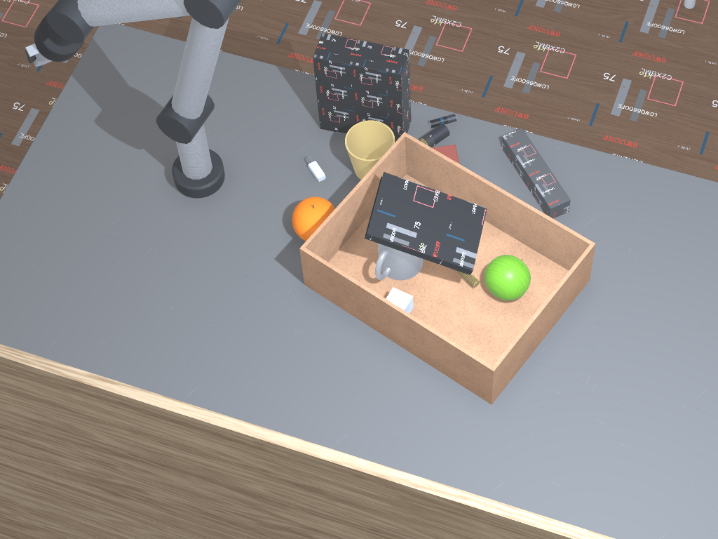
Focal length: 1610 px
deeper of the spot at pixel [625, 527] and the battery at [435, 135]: The battery at [435, 135]
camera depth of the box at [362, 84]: 2.9m
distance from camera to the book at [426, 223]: 2.7m
